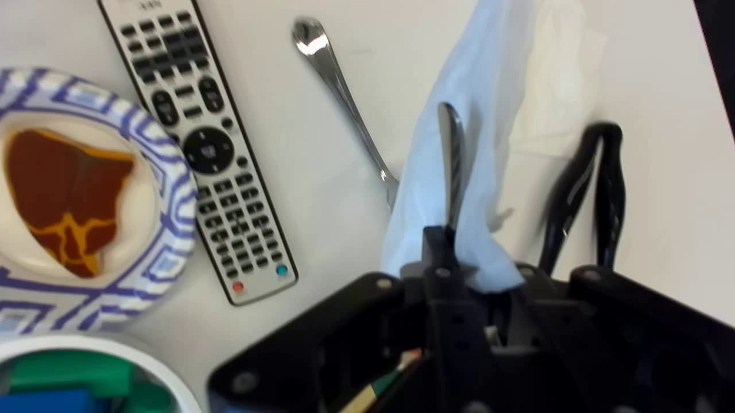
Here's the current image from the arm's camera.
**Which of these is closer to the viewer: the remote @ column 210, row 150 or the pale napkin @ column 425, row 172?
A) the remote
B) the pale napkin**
B

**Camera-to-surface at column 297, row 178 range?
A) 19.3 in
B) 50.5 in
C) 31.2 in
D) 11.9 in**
D

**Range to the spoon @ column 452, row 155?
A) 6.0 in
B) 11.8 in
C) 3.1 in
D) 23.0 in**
A

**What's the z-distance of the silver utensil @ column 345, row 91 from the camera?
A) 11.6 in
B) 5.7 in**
A

